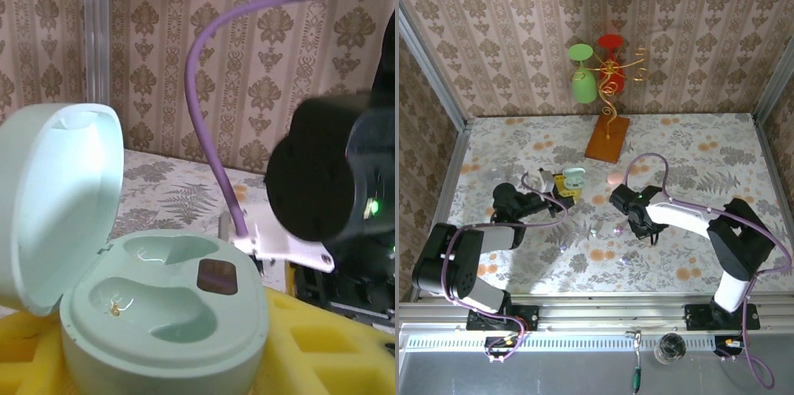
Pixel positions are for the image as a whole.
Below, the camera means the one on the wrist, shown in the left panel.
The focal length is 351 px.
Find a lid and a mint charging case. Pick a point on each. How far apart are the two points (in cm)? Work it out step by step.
Lid: pixel (42, 206), depth ≈ 7.4 cm
Mint charging case: pixel (163, 310), depth ≈ 6.9 cm
Difference in the image plane ≈ 3.2 cm
Depth difference = 7.4 - 6.9 = 0.5 cm
Straight-line distance = √(difference in the image plane² + depth difference²) = √(3.2² + 0.5²) = 3.2 cm
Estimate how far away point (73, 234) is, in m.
0.086
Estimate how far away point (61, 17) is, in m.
0.725
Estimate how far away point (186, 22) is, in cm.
74.4
